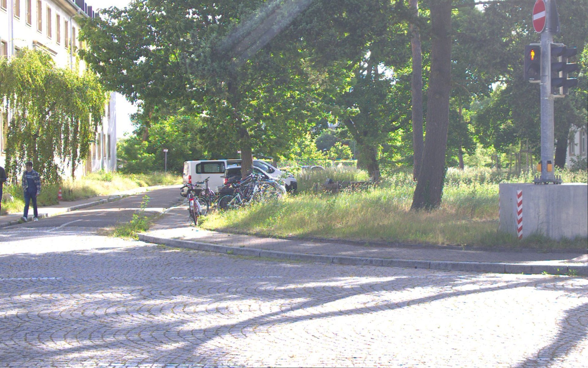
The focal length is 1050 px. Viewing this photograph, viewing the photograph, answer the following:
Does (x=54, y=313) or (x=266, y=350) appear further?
(x=54, y=313)

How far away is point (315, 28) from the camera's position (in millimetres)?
20595

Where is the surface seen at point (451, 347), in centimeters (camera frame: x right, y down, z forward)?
(132, 137, 867)

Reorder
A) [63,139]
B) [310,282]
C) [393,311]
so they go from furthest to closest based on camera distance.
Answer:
[63,139] → [310,282] → [393,311]

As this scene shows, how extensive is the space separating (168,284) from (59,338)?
13.5 feet

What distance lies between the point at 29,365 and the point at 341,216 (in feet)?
54.5

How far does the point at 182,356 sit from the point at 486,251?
1002 cm

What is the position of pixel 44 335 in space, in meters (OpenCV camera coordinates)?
(-2.20, 1.37, 9.32)

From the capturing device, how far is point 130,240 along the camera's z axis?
21.6 meters

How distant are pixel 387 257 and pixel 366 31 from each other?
6061 millimetres

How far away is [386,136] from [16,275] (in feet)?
144

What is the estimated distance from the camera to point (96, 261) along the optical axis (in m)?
16.8

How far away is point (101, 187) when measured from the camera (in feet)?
185

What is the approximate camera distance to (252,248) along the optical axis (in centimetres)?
1885

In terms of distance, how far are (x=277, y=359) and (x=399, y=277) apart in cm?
619

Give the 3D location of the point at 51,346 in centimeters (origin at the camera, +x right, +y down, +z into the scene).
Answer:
(-203, 138, 884)

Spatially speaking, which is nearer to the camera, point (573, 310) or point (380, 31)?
point (573, 310)

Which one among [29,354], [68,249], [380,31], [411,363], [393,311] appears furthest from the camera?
[380,31]

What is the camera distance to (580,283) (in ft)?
43.8

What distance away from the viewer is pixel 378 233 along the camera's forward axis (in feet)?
64.5

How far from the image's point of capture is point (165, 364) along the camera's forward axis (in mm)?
7972

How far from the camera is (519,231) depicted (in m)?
17.8

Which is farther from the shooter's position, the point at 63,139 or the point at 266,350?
the point at 63,139
